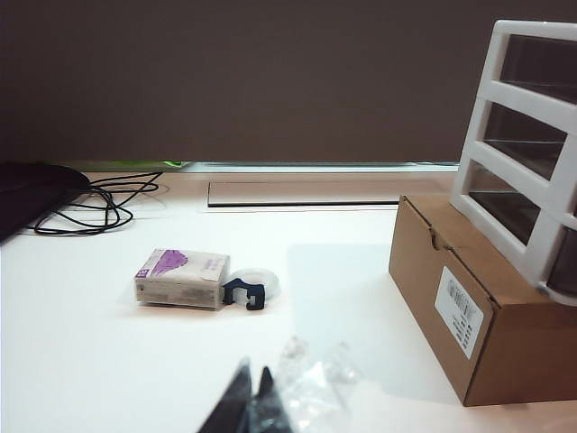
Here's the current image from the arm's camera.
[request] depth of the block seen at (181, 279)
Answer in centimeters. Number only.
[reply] 37.6
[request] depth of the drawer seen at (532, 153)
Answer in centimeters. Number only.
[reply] 31.4
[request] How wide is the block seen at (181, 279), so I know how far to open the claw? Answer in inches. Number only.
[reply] 3.2
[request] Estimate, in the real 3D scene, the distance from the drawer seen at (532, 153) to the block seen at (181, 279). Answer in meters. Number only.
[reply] 0.310
